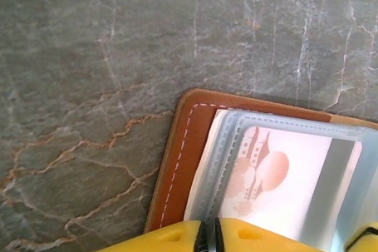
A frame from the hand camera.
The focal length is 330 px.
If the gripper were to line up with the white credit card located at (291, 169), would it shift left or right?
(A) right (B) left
A
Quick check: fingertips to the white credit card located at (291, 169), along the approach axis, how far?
1.6 cm
